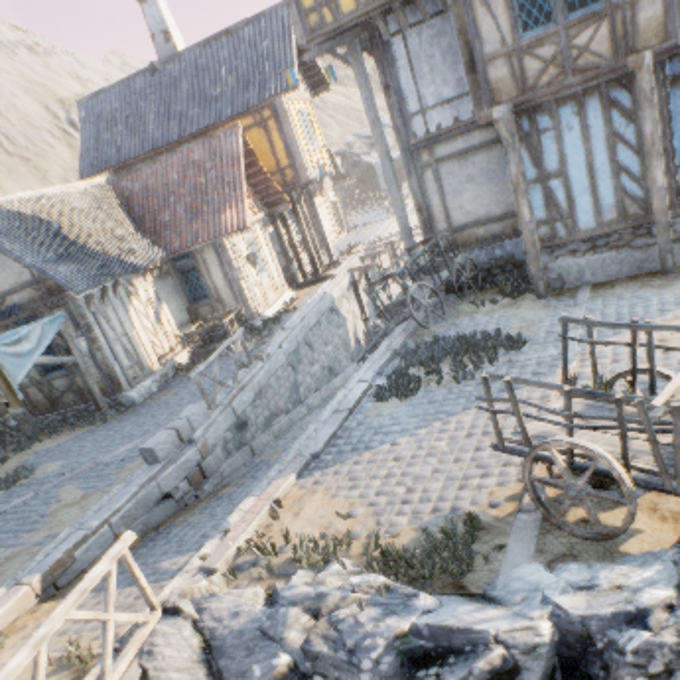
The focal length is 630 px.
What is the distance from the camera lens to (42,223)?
64.4 feet

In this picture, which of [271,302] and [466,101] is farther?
[271,302]

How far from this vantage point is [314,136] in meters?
28.4

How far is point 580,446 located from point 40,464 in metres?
14.5

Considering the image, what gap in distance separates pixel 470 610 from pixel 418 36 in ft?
48.0

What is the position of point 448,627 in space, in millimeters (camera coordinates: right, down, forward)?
(1008, 2661, 5443)

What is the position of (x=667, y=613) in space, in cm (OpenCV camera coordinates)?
(264, 220, 473)

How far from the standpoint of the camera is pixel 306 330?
21.3 m

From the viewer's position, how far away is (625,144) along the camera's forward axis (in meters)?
13.5

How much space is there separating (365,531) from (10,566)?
6.84 m

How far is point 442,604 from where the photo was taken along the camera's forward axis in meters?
5.94

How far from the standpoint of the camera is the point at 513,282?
16.9 m

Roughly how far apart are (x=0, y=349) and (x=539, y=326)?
12.5m

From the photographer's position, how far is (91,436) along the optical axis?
16900 mm

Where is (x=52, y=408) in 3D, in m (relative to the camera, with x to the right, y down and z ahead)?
(-8.86, 2.22, 19.44)

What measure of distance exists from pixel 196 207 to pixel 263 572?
56.0ft

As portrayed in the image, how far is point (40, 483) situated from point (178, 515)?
177 inches

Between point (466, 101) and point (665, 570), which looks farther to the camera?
point (466, 101)

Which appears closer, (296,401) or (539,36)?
(539,36)

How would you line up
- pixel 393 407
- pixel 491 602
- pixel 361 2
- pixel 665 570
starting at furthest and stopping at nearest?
pixel 361 2, pixel 393 407, pixel 491 602, pixel 665 570

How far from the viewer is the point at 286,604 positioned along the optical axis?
6.23m

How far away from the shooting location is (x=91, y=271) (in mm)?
18676

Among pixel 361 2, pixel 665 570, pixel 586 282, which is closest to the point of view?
pixel 665 570
